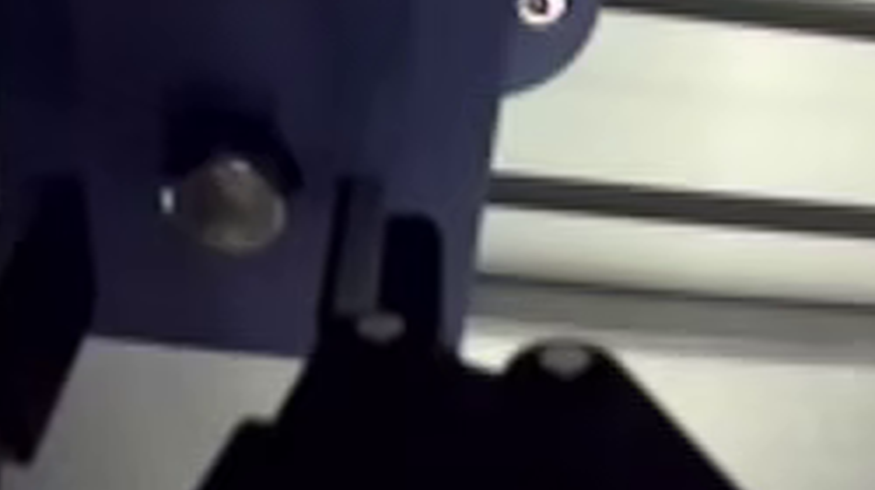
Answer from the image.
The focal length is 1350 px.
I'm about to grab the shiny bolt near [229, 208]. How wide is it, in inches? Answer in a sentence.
The span of the shiny bolt near [229, 208] from edge to edge is 0.6 in.
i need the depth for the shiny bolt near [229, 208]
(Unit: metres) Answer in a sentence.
The shiny bolt near [229, 208] is at a depth of 0.174 m.
